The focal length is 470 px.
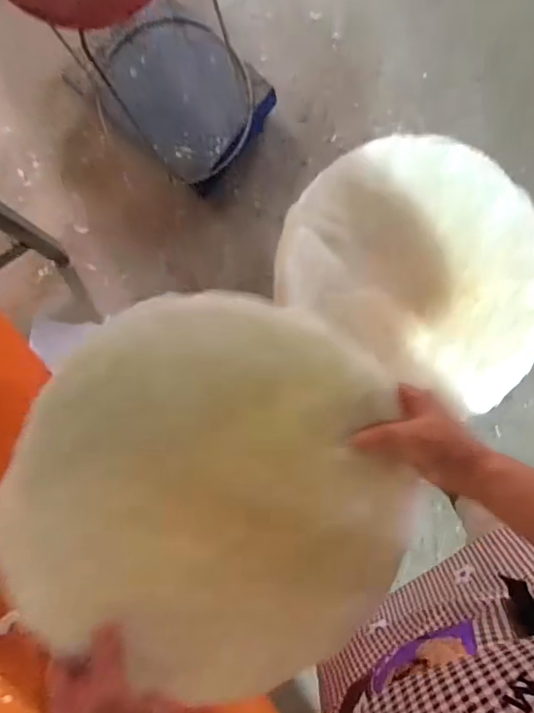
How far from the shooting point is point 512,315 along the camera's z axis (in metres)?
0.625

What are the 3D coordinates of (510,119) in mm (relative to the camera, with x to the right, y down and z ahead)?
(612, -551, 1213)

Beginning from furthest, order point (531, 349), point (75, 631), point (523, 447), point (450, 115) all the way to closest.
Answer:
point (450, 115) > point (523, 447) > point (531, 349) > point (75, 631)

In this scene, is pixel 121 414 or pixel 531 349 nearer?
pixel 121 414

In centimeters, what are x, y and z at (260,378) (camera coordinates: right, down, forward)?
(0.0, 2.9, 46.5)

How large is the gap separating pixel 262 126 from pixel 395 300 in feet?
2.821

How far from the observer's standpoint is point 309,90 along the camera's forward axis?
1.399m

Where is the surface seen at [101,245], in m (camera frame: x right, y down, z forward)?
(-0.403, -0.248, 1.444)

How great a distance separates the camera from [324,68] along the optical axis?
139.0 cm

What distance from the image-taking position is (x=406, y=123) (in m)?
1.360

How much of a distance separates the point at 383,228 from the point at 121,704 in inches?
24.25

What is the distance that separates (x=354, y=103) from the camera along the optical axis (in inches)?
54.50

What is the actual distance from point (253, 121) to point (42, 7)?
1.626 feet

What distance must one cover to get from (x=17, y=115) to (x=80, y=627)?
158.2 cm

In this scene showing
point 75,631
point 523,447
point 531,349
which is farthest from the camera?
point 523,447

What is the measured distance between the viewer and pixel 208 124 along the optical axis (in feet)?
4.359

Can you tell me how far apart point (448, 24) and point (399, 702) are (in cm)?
146.4

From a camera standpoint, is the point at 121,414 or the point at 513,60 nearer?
the point at 121,414

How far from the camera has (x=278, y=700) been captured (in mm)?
644

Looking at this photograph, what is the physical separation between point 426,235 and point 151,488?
1.592 ft

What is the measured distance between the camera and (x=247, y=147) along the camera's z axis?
1340mm

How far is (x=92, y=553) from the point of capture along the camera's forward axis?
43.0 centimetres

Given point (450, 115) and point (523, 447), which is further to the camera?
point (450, 115)
